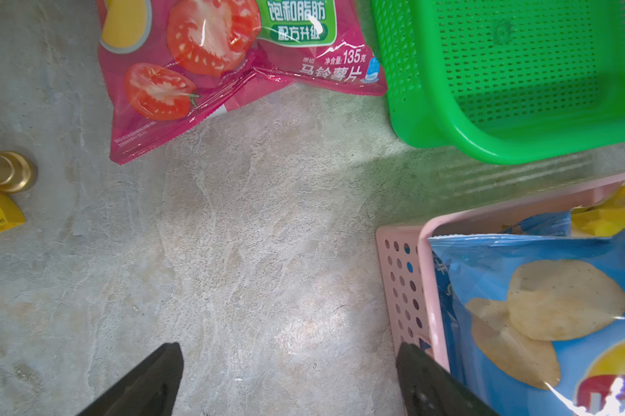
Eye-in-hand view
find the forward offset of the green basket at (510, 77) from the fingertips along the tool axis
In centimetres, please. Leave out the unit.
25.0
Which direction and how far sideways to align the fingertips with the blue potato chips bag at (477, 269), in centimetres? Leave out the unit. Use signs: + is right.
+11.8
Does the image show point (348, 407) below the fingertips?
yes
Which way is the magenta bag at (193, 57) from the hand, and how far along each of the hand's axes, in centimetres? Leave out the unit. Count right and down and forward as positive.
(-5.6, -10.5, +9.7)
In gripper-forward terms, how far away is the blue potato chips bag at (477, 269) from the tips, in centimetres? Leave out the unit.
5.6
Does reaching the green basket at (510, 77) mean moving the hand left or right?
right
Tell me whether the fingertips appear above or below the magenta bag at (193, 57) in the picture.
below
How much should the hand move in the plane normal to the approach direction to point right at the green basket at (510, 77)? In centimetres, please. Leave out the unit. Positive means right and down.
(+25.5, -10.2)
